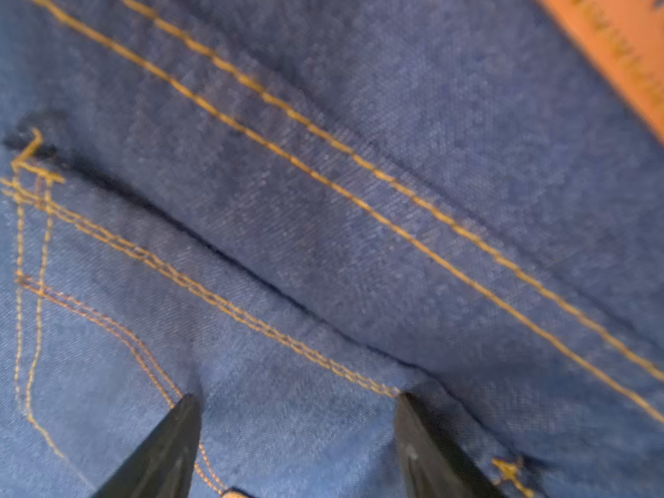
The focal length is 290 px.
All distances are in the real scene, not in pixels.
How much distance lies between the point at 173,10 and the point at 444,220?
0.076 metres

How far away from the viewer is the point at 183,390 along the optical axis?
102 millimetres

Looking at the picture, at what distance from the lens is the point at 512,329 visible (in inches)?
3.16

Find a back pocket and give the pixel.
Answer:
(116,339)

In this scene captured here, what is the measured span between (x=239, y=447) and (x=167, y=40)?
12.0cm

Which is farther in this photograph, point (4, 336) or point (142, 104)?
point (4, 336)

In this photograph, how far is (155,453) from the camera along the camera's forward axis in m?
0.066

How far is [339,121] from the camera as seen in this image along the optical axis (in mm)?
68

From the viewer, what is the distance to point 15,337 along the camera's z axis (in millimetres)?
99

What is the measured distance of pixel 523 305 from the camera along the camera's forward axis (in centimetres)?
7.8

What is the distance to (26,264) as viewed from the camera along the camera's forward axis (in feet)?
0.281

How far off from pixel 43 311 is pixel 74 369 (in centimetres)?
2.6

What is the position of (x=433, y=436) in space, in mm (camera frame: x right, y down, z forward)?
(25, 44, 79)

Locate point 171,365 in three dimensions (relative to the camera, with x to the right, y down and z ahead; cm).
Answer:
(-5.7, 3.9, 9.9)

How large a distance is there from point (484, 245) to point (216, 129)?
0.231 ft

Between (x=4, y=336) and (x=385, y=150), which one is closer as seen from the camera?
(x=385, y=150)

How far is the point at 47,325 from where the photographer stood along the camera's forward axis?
0.315 feet
